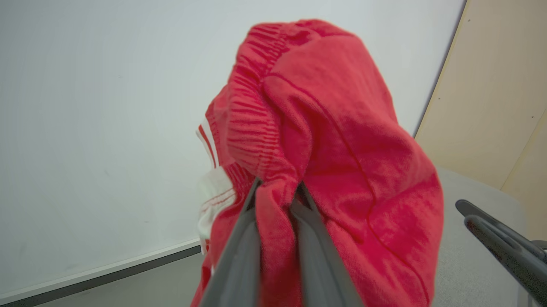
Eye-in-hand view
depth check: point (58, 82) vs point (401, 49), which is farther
The more distant is point (401, 49).
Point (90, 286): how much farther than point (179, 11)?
Close to 100 millimeters.
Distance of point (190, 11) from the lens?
It's 488 millimeters away.
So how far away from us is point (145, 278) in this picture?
Roughly 676 millimeters from the viewpoint.
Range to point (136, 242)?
Its depth is about 626 millimeters.
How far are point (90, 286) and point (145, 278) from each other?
I'd say 151 millimeters.
